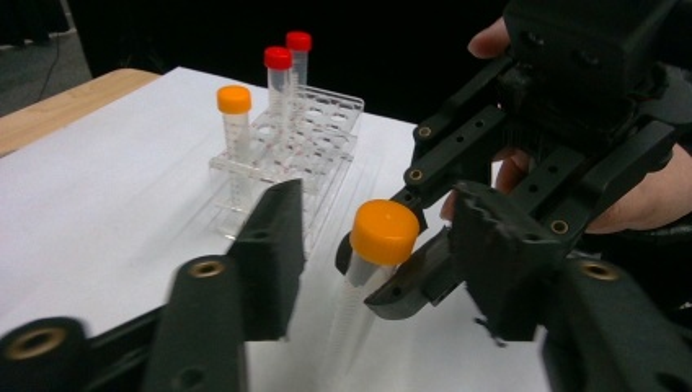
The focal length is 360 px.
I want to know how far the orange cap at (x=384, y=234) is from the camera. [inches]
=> 4.3
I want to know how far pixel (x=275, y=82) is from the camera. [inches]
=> 11.2
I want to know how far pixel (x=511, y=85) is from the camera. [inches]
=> 6.0
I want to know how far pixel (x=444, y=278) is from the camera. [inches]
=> 5.1
